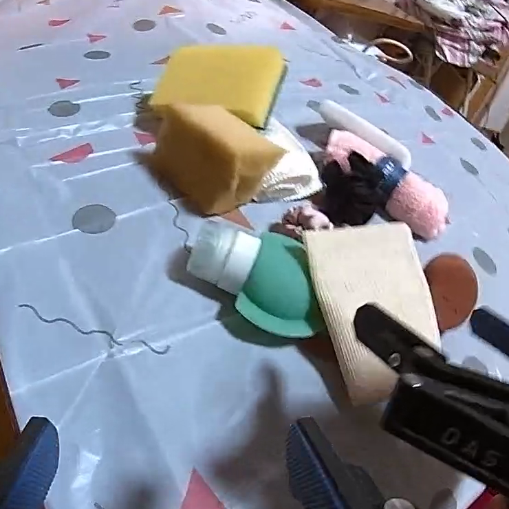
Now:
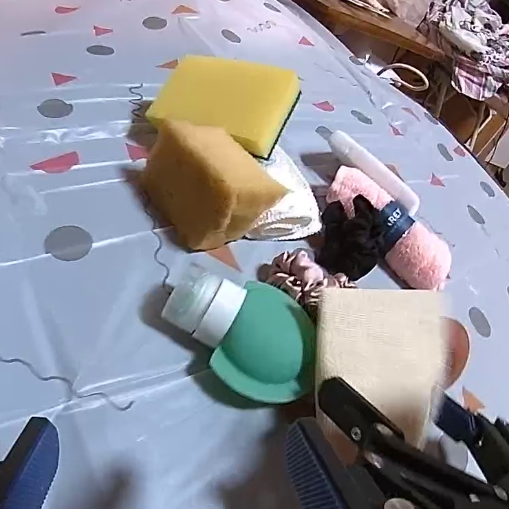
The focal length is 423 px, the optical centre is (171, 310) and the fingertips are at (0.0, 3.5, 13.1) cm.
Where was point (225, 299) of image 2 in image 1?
[242, 248]
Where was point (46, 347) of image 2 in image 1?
[85, 306]
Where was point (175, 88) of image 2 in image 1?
[170, 77]
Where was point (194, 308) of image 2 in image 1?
[215, 260]
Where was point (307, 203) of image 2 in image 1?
[305, 163]
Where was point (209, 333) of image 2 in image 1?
[231, 281]
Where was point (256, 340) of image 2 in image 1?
[274, 283]
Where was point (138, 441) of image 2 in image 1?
[179, 380]
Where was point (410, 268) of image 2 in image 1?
[409, 214]
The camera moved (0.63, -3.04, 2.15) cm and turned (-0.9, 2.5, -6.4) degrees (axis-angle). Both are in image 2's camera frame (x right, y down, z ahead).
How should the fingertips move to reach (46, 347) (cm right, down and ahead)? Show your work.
In image 1: (85, 306)
Lens distortion: small
Without the rotation = (85, 306) rotated by (0.9, -2.5, 6.4) degrees = (67, 289)
Disparity in y = 289 - 347 = -58 px
Pixels from centre = 289 - 310 = -21 px
Depth = (focal length · move down - pixels from centre · move ahead) / disparity = (423 · (-3.04) - (-21) · 2.15) / (-58) = (-1285.92 - (-45.15)) / (-58) = -1240.77 / (-58) = 21.4 cm
Right of the camera ≈ -6.5 cm
Down from the camera ≈ 1.9 cm
Offset = (right, down, depth) - fingertips = (-6.5, 1.9, 21.4) - (0.0, 3.5, 13.1) = (-6.5, -1.6, 8.3) cm
Between the fingers? no
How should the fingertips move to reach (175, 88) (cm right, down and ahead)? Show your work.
In image 1: (170, 77)
Lens distortion: too large to triangulate
Estimated depth ≈ 29.8 cm
Right of the camera ≈ 0.3 cm
Down from the camera ≈ -17.3 cm
Offset = (right, down, depth) - fingertips = (0.3, -17.3, 29.8) - (0.0, 3.5, 13.1) = (0.3, -20.8, 16.7) cm
Between the fingers? no
